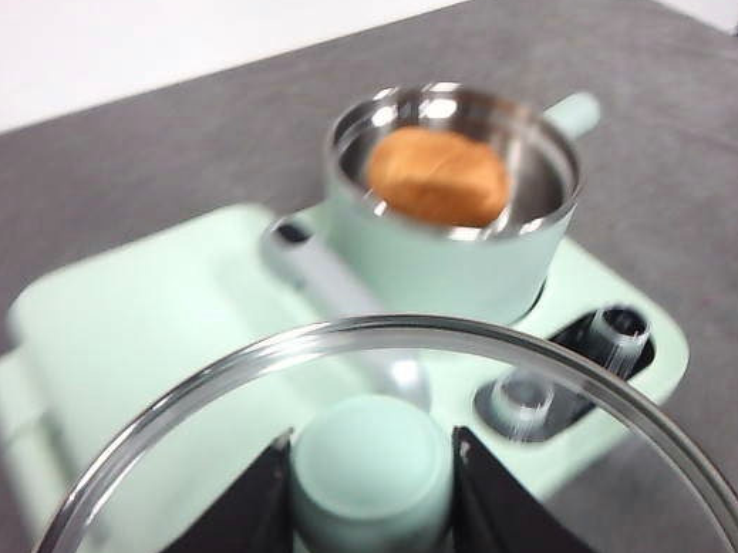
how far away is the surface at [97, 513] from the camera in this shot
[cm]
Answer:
15.4 centimetres
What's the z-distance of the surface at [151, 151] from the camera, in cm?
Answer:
62.6 centimetres
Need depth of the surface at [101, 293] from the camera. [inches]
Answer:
14.8 inches
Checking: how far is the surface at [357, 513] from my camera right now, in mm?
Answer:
100 millimetres
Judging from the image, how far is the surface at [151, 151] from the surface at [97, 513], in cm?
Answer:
52.4 centimetres
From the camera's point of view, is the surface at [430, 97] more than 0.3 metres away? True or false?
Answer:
true
